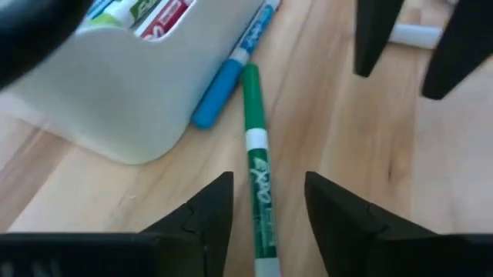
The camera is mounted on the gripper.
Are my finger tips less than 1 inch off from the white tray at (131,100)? no
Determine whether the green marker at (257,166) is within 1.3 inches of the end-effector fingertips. yes
